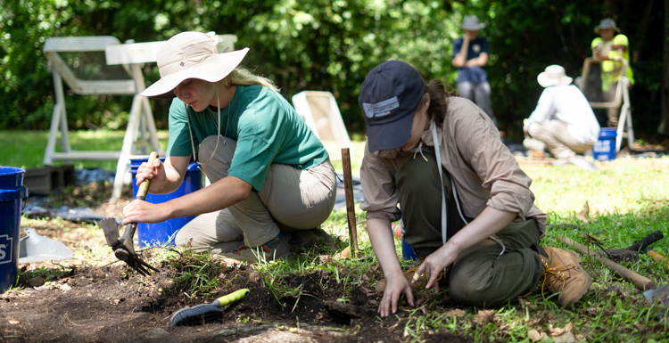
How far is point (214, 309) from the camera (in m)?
1.900
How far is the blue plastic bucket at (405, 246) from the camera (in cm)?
245.1
